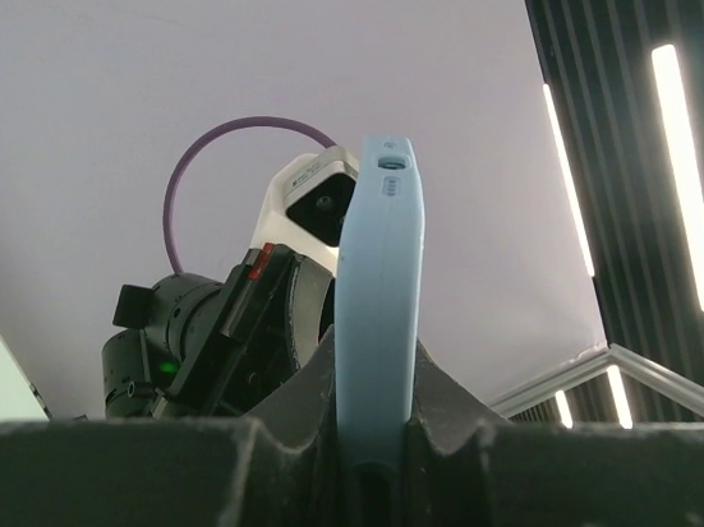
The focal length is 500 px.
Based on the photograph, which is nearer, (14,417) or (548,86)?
(14,417)

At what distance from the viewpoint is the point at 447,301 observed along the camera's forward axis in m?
0.89

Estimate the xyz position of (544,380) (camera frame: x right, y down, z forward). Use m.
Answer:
(0.375, 0.229, 0.945)

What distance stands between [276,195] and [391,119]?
58.7cm

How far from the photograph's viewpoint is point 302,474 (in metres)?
0.06

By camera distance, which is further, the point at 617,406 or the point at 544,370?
the point at 617,406

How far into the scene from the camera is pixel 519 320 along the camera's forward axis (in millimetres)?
921

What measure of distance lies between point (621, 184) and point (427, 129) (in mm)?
2093

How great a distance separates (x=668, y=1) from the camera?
1.88 metres

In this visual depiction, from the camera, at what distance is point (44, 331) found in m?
0.78

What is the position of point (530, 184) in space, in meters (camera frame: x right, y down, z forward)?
(0.319, -0.141, 0.875)

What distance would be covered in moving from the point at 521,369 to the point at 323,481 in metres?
0.95

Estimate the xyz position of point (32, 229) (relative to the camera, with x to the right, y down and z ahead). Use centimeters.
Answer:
(-47.0, -5.0, 75.5)

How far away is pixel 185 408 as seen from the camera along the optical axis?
0.770ft

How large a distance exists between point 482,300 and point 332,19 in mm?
532

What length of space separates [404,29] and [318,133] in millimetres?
213

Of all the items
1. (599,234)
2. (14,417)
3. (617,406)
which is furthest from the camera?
(617,406)

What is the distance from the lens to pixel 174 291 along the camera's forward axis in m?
0.31

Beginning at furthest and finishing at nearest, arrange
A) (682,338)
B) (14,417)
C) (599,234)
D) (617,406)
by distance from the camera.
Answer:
(617,406) → (599,234) → (682,338) → (14,417)

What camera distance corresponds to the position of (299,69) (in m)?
0.78

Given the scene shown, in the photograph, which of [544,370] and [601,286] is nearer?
[544,370]

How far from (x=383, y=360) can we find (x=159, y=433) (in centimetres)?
4.8

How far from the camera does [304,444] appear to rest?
63mm
